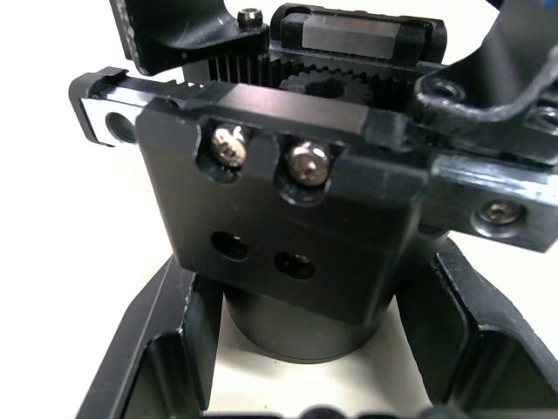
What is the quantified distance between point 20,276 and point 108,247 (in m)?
0.024

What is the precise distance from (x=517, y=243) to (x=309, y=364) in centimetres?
5.6

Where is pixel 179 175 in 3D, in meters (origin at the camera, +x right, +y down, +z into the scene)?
(-0.014, -0.004, 0.050)

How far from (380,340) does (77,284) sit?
8.4 cm

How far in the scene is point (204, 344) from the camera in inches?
2.66

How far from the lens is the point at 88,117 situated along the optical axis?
0.064 m

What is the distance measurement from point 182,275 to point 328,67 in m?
0.048

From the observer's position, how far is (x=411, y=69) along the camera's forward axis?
6.2cm

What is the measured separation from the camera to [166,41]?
0.061m

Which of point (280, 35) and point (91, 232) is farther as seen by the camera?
point (91, 232)

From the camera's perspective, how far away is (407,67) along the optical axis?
6.3 cm

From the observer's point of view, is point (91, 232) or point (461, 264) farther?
point (91, 232)

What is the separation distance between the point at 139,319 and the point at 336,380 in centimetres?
4.9

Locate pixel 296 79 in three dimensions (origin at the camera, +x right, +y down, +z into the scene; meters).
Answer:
(0.003, -0.022, 0.061)

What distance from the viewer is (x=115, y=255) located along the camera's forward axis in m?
0.103

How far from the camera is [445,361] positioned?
0.063m

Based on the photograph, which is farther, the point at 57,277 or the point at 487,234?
the point at 57,277

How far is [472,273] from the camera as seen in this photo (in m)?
0.065

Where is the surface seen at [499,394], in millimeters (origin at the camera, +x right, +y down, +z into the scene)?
(37, 32, 57)

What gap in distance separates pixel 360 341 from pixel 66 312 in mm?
76

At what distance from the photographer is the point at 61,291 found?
94 millimetres
